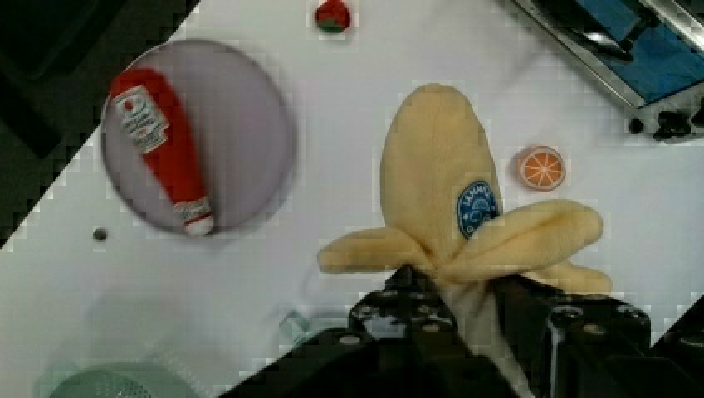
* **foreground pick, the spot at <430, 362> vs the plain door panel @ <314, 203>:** Not in this picture.
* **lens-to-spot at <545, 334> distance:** 13.2 cm.
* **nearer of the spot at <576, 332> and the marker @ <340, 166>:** No marker visible.
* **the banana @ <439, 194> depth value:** 17.5 cm.
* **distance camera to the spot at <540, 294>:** 14.1 cm.
